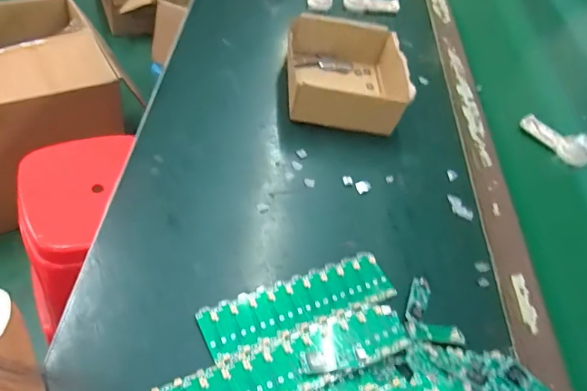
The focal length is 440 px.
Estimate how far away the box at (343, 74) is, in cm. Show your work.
Opposite edges: (287, 87), (415, 88)
True size ≈ 16.8 cm
Size in pixels = √((415 − 287)² + (88 − 87)²) = 128 px
Distance = focal length × true size / size in pixels = 440 × 16.8 / 128 = 57.8 cm
